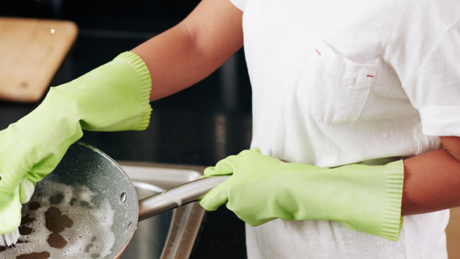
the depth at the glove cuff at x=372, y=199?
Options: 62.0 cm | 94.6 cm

94.6 cm

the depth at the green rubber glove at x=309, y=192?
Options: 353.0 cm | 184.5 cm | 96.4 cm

96.4 cm

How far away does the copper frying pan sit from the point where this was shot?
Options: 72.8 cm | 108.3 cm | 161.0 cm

108.3 cm

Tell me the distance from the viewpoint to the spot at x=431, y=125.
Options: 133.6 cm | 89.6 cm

89.6 cm

